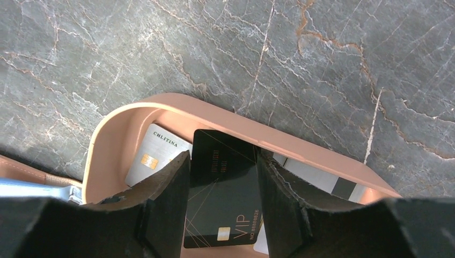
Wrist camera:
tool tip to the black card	0.045 meters
